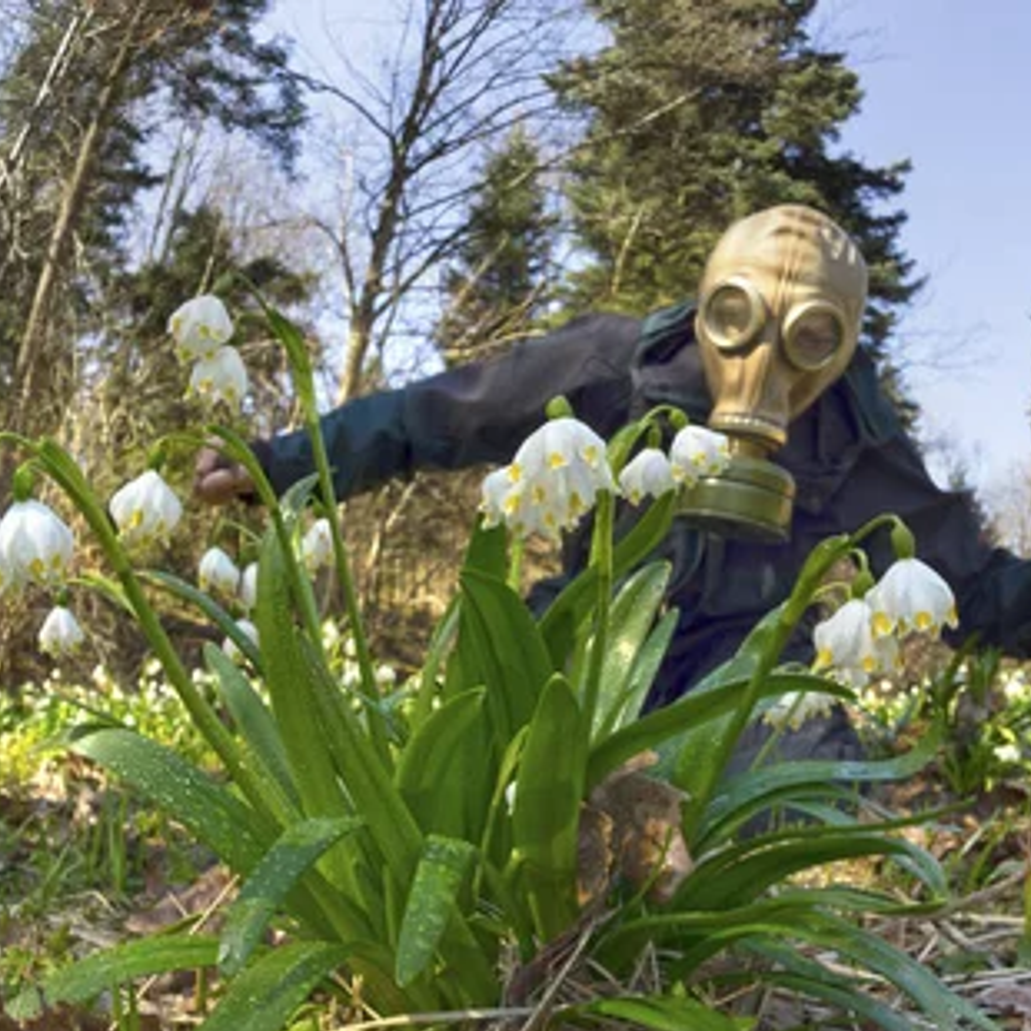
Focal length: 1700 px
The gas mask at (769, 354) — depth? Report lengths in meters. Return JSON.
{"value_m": 1.731}
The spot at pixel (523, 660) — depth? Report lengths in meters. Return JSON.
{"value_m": 1.004}
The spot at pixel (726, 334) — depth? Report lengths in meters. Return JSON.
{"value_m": 1.736}
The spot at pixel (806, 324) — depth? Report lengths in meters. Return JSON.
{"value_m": 1.748}
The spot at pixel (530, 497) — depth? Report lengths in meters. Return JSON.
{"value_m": 1.004}
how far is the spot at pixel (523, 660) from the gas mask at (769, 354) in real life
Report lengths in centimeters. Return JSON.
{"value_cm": 81.8}
